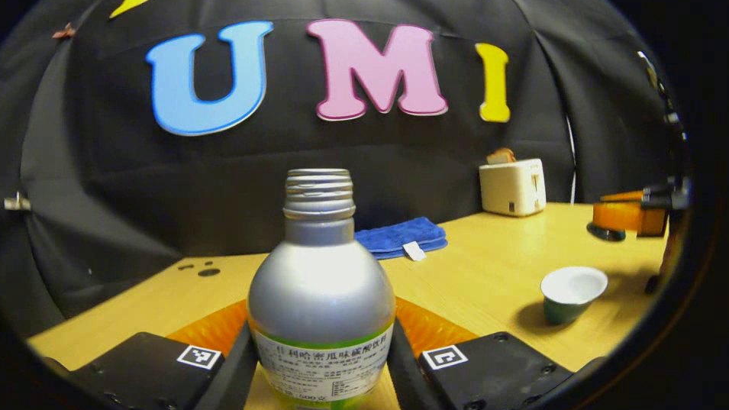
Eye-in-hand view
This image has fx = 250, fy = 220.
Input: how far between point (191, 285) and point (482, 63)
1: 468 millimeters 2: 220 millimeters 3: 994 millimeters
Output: 3
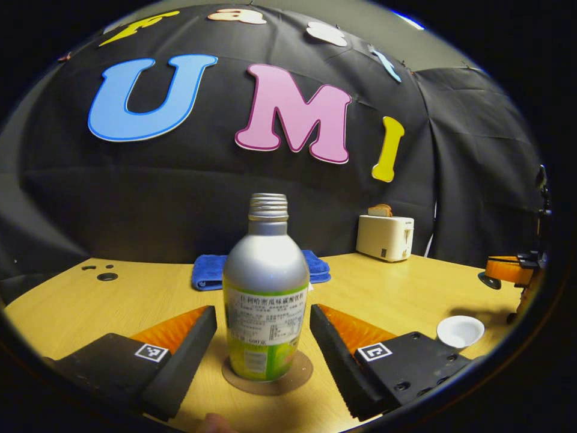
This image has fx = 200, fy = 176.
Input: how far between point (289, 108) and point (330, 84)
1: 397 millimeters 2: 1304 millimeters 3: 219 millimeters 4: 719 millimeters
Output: 3
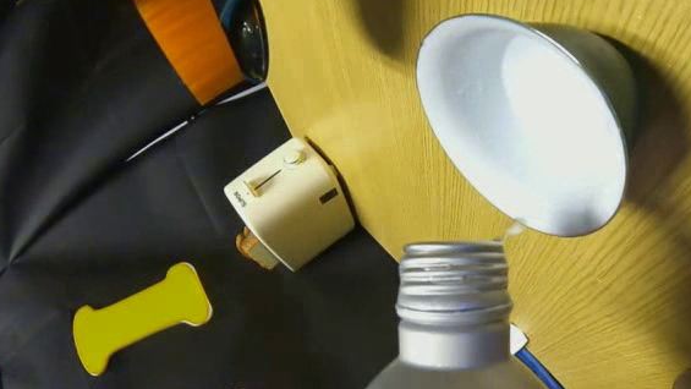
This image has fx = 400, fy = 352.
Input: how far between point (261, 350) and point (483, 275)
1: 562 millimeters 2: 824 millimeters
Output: 1
